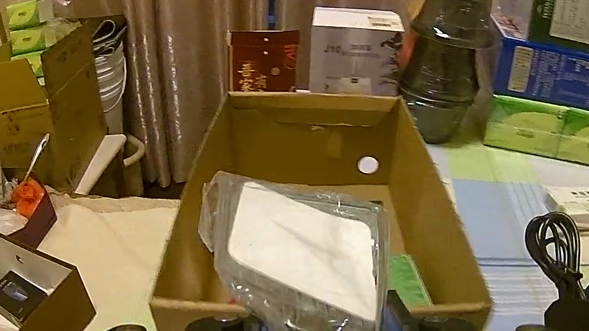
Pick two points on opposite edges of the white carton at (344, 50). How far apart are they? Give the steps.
Actual size ≈ 13.0 cm
Edge pixels: (310, 49), (397, 53)
Size in the image = √((397 − 310)² + (53 − 49)²) = 87 px
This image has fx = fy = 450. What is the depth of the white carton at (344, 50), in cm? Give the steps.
Depth = focal length × actual size / size in the image = 450 × 13.0 / 87 = 67.2 cm
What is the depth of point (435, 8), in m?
0.60
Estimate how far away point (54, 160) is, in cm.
101.5
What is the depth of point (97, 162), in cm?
125.5
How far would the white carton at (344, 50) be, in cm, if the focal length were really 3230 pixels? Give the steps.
Depth = focal length × actual size / size in the image = 3230 × 13.0 / 87 = 482.6 cm
